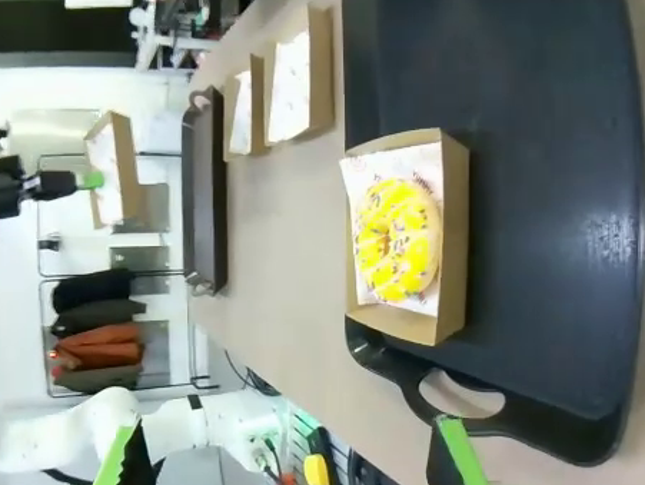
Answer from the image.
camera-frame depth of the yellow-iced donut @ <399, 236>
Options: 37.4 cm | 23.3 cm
37.4 cm

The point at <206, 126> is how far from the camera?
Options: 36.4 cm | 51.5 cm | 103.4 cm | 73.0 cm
103.4 cm

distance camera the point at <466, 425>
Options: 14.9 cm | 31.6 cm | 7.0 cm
31.6 cm

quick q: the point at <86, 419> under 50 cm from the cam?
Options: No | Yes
No

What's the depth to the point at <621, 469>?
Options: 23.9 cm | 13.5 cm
23.9 cm

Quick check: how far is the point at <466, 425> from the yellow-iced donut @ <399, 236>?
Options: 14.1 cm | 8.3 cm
14.1 cm

